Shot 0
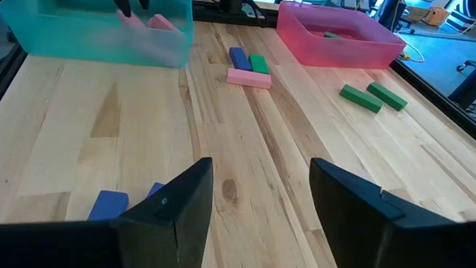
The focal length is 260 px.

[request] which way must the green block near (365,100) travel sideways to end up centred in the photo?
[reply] left
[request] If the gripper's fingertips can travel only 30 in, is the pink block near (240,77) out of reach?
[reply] No
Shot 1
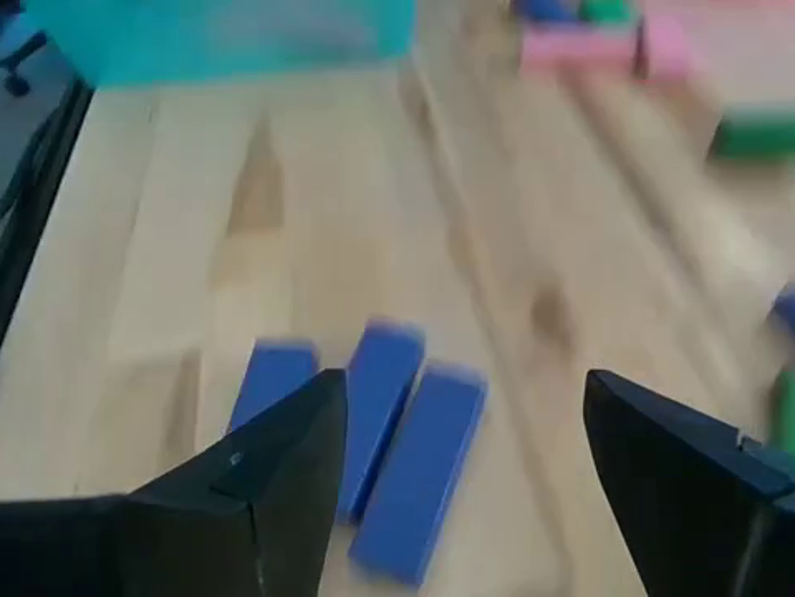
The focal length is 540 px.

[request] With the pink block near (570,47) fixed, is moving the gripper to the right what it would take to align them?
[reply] Yes
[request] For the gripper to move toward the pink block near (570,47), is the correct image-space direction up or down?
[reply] up
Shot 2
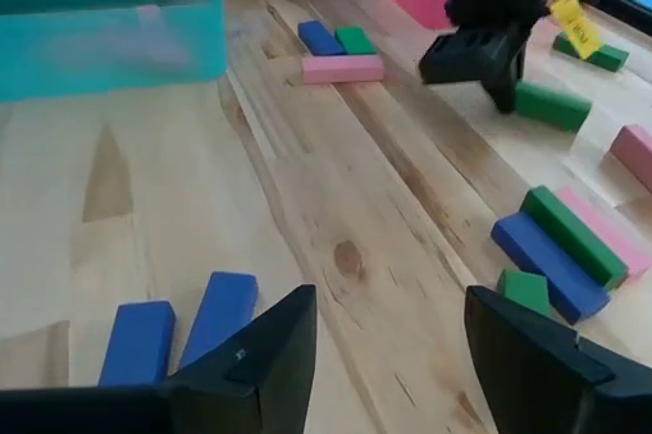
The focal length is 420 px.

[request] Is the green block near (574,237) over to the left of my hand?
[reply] No
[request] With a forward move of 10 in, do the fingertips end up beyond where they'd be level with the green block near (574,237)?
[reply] Yes
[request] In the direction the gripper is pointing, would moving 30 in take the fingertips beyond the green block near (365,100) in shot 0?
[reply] Yes
